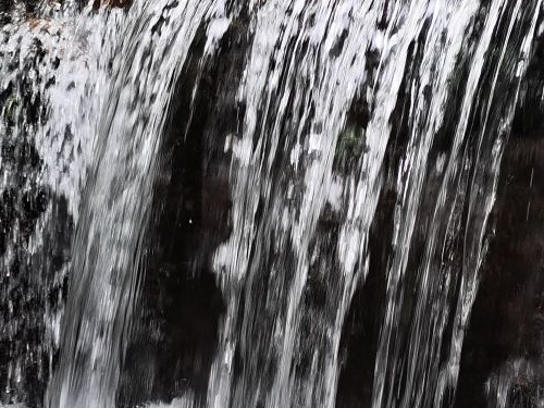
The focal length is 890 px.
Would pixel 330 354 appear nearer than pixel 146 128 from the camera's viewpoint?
Yes

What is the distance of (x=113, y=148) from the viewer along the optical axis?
5.01 meters

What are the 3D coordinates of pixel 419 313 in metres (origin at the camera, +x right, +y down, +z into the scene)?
(0.62, 0.46, 3.66)

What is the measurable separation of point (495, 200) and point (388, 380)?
89 centimetres

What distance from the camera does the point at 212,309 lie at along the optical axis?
449cm

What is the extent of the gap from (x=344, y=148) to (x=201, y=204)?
0.92 m

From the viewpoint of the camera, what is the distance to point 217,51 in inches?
185

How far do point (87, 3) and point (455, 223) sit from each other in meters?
2.84

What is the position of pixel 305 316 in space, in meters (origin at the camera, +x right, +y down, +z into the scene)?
(0.15, 0.51, 4.03)

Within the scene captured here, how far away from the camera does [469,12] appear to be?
380cm

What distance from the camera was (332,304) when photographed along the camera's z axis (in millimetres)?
3964

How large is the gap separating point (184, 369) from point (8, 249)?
1417mm

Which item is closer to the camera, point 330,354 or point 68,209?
point 330,354

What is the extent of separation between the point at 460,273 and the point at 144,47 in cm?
236

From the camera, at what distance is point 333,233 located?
4016 mm

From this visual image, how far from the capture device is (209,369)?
445 cm

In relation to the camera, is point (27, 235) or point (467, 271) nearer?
point (467, 271)

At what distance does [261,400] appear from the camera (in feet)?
13.4

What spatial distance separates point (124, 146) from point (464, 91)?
2.04 metres

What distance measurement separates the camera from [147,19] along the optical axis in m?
5.07

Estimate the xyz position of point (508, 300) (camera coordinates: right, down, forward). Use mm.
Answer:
(946, 387, 3483)
